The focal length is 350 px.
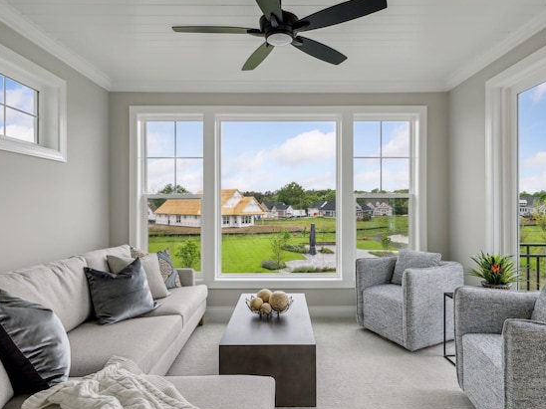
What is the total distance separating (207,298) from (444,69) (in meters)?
3.44

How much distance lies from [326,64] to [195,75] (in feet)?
4.42

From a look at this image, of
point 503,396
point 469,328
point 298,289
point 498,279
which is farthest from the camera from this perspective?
point 298,289

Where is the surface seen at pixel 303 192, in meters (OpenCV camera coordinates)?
(0.35, -0.14, 4.12)

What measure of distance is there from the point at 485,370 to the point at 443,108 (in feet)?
9.49

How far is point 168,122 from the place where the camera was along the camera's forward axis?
13.4ft

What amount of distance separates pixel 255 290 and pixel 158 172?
5.69ft

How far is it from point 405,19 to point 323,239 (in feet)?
7.78

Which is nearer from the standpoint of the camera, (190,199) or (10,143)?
(10,143)

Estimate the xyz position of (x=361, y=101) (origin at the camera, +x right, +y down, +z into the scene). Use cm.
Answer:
(98, -115, 392)

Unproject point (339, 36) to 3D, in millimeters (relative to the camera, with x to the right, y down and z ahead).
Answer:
(523, -1328, 2784)

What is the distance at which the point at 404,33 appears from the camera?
8.96 ft

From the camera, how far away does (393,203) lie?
405 centimetres

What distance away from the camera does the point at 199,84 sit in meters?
3.86

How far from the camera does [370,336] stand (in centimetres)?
336

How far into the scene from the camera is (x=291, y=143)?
410cm

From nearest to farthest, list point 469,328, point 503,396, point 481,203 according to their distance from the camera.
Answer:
1. point 503,396
2. point 469,328
3. point 481,203

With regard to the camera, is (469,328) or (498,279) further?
(498,279)

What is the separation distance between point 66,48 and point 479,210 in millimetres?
3996

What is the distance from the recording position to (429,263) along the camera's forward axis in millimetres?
3340

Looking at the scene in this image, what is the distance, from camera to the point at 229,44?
2940 millimetres

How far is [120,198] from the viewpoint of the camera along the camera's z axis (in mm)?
3979

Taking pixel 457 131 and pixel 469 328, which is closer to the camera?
pixel 469 328
